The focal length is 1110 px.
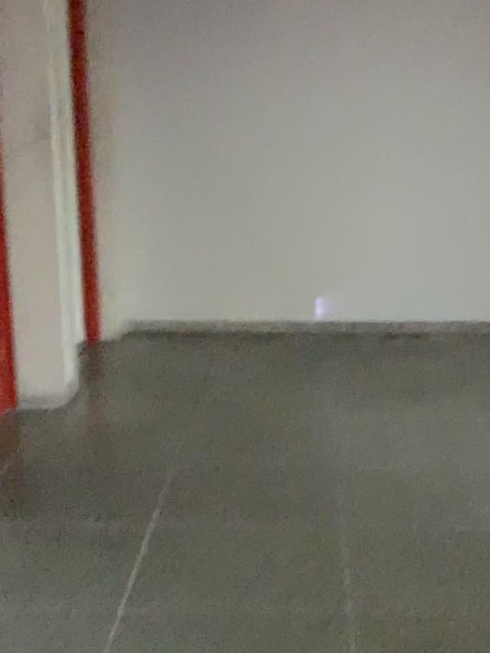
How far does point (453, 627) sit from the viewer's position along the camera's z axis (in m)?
3.20

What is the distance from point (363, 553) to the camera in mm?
3729

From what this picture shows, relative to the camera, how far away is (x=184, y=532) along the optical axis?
3.93 meters

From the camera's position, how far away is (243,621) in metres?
3.25

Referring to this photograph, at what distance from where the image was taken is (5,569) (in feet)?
11.9
